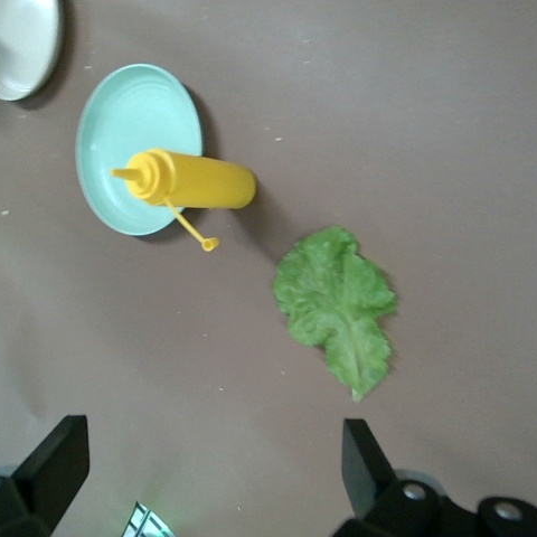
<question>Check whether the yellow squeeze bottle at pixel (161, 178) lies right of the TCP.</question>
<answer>nope</answer>
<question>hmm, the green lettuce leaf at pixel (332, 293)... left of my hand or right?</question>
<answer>right</answer>
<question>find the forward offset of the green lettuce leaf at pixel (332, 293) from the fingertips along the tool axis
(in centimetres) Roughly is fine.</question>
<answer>26 cm</answer>
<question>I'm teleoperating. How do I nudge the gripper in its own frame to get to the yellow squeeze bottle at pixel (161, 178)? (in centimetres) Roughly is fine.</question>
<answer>left: 6 cm, up: 11 cm, forward: 19 cm</answer>
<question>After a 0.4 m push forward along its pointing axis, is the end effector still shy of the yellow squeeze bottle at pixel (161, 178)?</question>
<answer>nope</answer>
